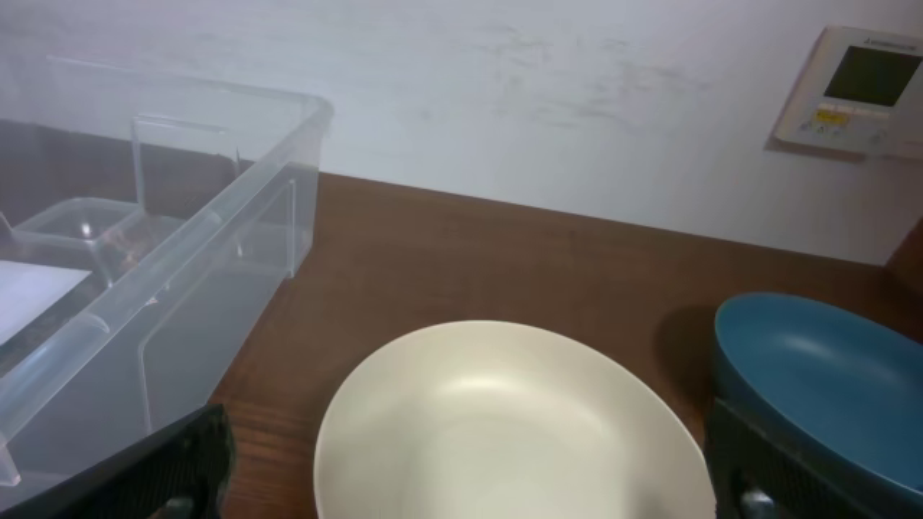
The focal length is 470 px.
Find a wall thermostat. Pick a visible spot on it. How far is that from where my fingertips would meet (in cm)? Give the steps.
Where the fingertips would meet: pixel (456, 429), depth ≈ 9.5 cm
Wall thermostat: pixel (854, 108), depth ≈ 53.9 cm
Forward = object depth - fingertip depth = 53.9 - 9.5 = 44.4 cm
Right of the fingertips ≈ 46.2 cm
Down from the fingertips ≈ -20.8 cm
Straight-line distance = √(forward² + right² + down²) = √(44.4² + 46.2² + (-20.8)²) = 67.4 cm
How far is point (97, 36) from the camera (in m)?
0.56
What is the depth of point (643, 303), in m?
0.47
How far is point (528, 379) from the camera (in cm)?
32.4
